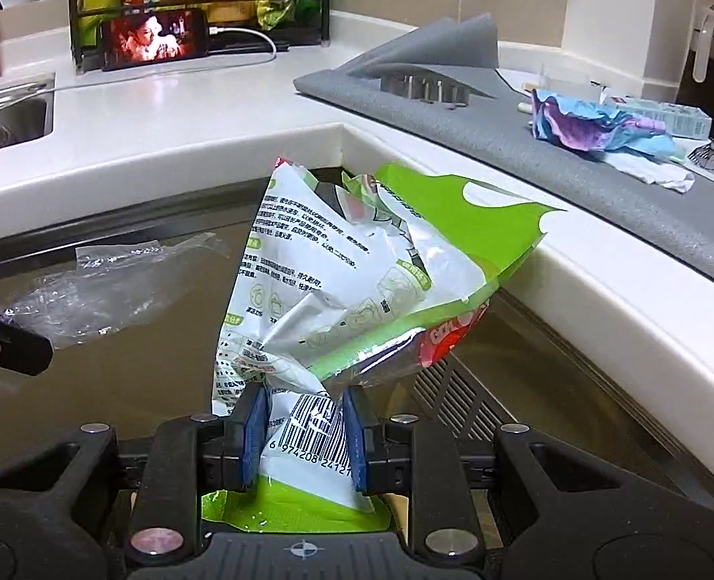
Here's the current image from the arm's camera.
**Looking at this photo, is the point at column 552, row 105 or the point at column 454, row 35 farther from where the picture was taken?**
The point at column 454, row 35.

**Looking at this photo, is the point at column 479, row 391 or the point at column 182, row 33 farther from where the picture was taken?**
The point at column 182, row 33.

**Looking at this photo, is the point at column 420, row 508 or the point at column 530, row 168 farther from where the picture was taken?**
The point at column 530, row 168.

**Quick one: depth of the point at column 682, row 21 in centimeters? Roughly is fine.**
55 centimetres.

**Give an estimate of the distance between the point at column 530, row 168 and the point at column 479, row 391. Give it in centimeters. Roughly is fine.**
17 centimetres.

